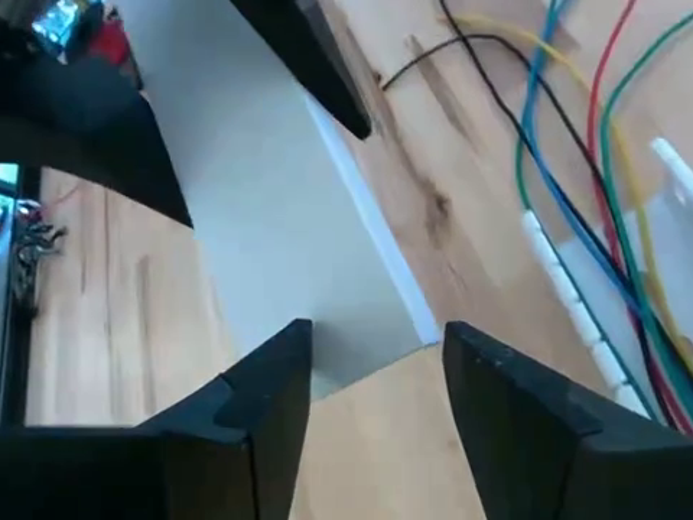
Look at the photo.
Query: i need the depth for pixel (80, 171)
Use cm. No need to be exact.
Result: 14 centimeters
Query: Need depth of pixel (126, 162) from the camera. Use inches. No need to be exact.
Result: 6 inches
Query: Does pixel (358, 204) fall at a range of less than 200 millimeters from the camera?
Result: yep
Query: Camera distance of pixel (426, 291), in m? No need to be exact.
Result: 0.24 meters
